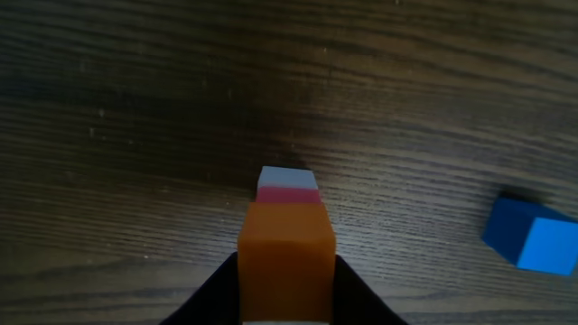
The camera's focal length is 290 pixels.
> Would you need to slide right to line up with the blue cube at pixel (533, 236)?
yes
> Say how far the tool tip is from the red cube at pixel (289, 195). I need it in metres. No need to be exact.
0.03 metres
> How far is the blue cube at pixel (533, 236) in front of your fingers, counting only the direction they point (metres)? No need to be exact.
0.03 metres
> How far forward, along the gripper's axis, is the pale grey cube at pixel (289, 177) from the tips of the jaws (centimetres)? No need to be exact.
5 centimetres
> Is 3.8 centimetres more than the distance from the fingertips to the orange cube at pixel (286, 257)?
yes
